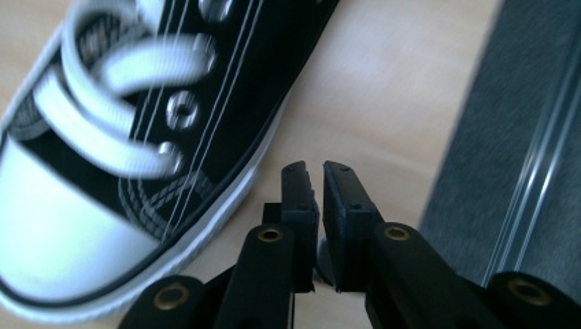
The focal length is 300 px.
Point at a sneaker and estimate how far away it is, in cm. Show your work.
Pixel: (141, 119)
Edges: (24, 85), (246, 190)
Size in pixels = √((246 - 24)² + (190 - 85)²) = 246 px
Real size ≈ 11.3 cm
Depth = focal length · real size / size in pixels = 300 · 11.3 / 246 = 13.8 cm
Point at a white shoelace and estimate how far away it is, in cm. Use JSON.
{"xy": [85, 111], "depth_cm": 12.7}
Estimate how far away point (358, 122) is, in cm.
14.4
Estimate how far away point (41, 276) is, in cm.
13.6
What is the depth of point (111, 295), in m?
0.136
